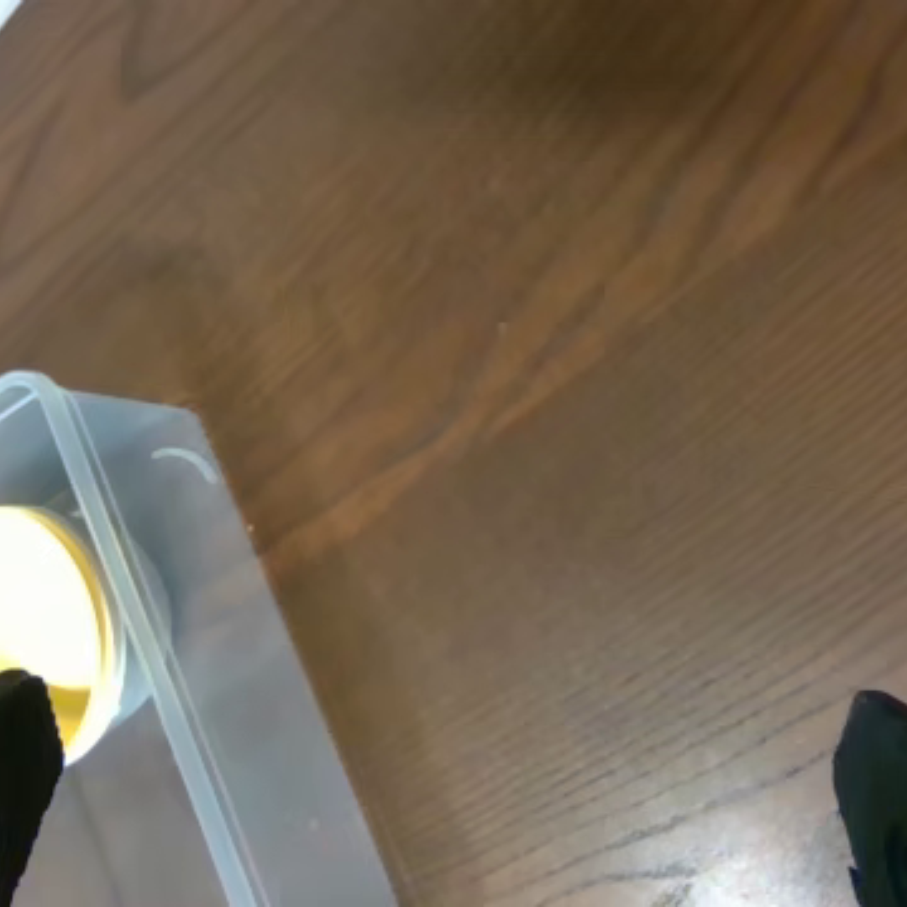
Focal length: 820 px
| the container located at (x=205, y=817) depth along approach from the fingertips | 12.6 cm |
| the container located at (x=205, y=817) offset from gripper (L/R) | 7.8 cm left |
